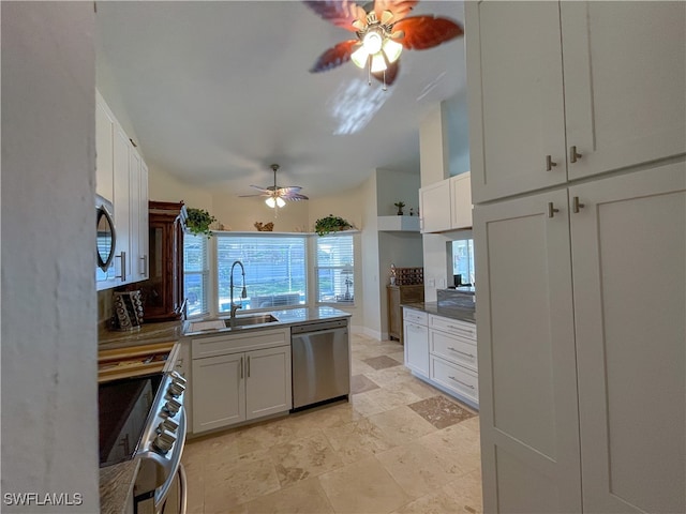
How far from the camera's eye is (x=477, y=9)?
3.72ft

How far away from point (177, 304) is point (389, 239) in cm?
357

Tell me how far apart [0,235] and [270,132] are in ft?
12.0

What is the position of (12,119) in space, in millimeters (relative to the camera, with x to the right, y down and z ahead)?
(-340, -142, 293)

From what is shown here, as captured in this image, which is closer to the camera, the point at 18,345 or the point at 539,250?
the point at 18,345

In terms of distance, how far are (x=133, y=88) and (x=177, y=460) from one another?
3.09m

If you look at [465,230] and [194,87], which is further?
[465,230]

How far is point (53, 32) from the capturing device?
1.07 feet

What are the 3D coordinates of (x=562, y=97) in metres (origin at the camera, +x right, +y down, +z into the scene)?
(0.67, -0.49, 0.87)

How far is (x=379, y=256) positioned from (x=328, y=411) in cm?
296

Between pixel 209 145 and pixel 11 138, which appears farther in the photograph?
pixel 209 145

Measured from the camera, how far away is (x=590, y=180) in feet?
2.72

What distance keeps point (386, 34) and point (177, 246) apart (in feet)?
8.73

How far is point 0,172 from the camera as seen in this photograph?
0.94 feet

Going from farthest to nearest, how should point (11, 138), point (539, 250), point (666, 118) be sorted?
point (539, 250) > point (666, 118) > point (11, 138)

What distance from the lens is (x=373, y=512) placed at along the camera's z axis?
165 cm

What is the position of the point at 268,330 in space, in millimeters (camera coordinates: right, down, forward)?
(-663, 654, 2535)

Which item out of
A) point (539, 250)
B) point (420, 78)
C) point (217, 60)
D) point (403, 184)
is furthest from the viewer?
point (403, 184)

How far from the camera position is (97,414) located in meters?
0.35

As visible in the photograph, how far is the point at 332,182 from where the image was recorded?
5.52 metres

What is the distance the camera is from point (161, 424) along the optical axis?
1.02 metres

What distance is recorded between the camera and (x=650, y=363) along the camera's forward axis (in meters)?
0.72

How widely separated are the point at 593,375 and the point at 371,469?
1.72 meters
